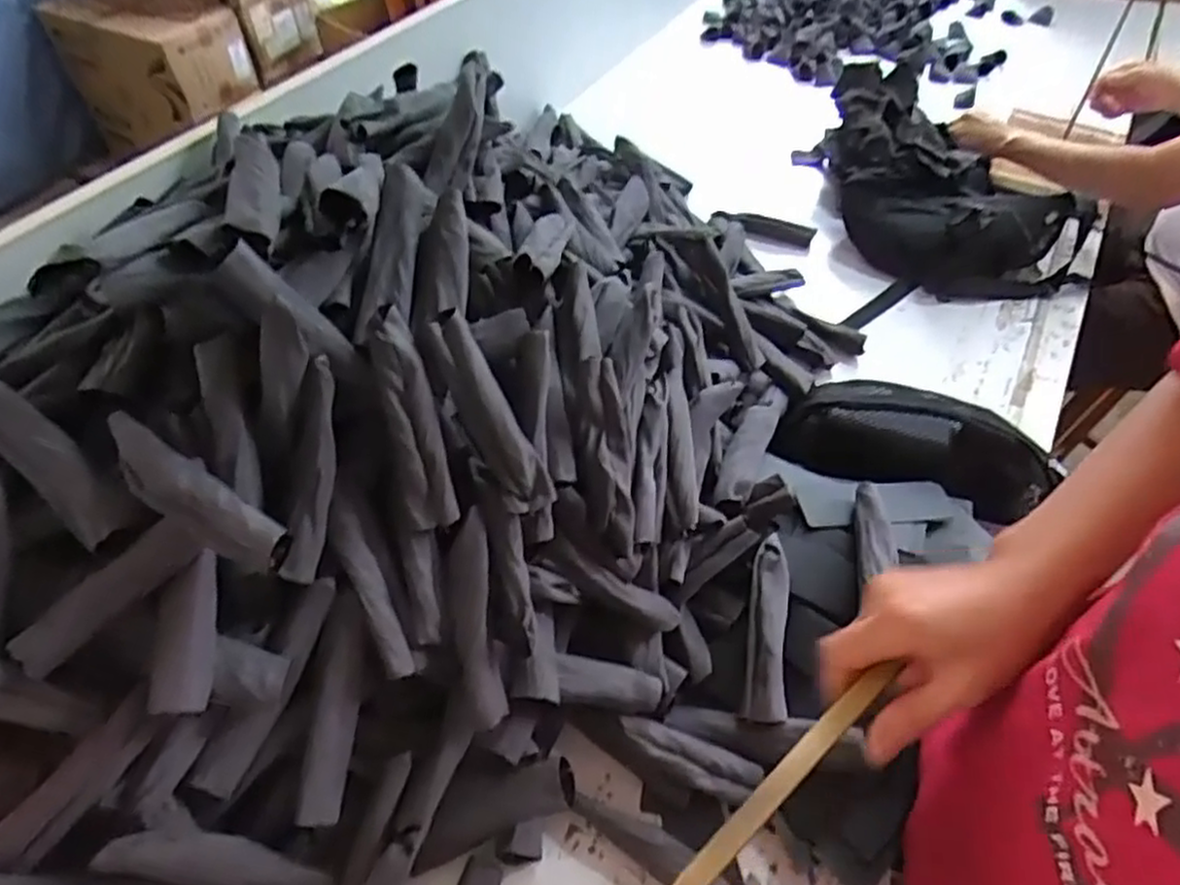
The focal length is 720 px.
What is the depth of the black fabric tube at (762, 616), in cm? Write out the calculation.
Edges: (770, 533), (766, 724)
Actual span ≈ 15.4 cm
Apparent span = √((770 - 766)² + (724 - 533)²) = 191 px
Depth = focal length × actual span / apparent span = 720 × 15.4 / 191 = 58.1 cm
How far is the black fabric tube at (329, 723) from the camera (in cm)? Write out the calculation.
Edges: (352, 591), (316, 828)
Actual span ≈ 16.5 cm
Apparent span = √((352 - 316)² + (828 - 591)²) = 240 px
Depth = focal length × actual span / apparent span = 720 × 16.5 / 240 = 49.5 cm
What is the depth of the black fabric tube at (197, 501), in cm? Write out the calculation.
Edges: (108, 421), (276, 545)
Actual span ≈ 12.1 cm
Apparent span = √((276 - 108)² + (545 - 421)²) = 209 px
Depth = focal length × actual span / apparent span = 720 × 12.1 / 209 = 41.7 cm
